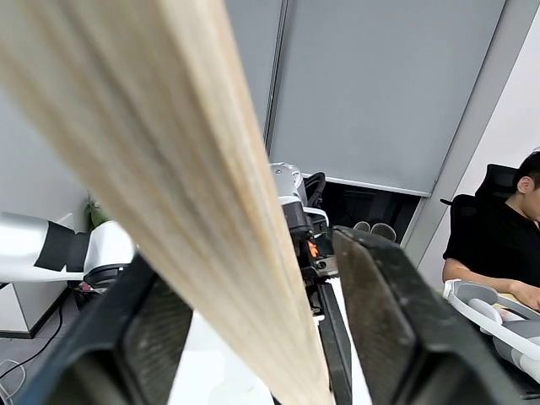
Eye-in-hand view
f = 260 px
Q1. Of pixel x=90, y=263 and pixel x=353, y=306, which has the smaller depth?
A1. Closer: pixel x=353, y=306

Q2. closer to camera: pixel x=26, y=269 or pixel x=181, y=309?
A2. Pixel x=181, y=309 is closer.

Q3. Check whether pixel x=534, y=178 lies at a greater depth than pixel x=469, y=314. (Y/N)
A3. Y

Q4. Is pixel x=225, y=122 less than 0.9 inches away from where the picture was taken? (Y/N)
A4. N

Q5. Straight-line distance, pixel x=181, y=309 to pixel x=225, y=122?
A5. It comes to 2.1 inches.

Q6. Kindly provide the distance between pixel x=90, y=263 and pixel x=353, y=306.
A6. approx 13.2 inches

